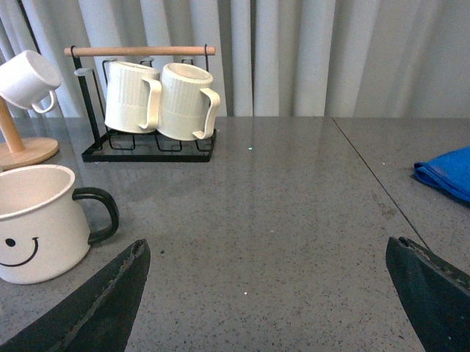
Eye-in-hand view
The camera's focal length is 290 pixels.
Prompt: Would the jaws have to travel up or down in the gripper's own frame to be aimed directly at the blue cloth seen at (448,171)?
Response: down

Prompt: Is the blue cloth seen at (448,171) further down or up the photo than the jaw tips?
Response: up

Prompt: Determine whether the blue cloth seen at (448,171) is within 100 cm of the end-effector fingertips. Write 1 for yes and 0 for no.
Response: 1

